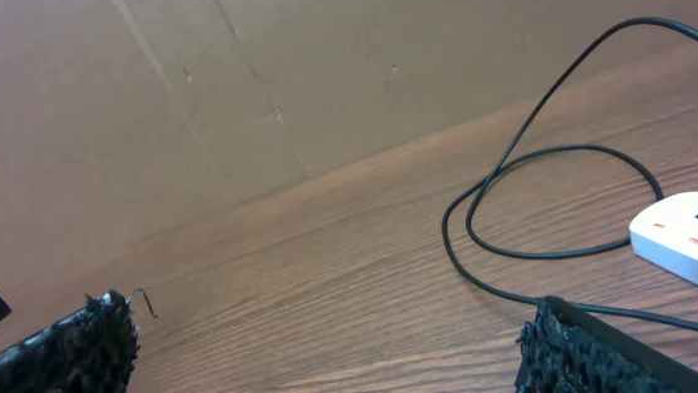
> How much approach distance remains between the fingertips and the charger near (684, 230) in centimeters?
It's 15.4 centimeters.
> left/right distance from the fingertips to the charger near (684, 230)
Use centimeters.
Something like 22.8 centimeters right.
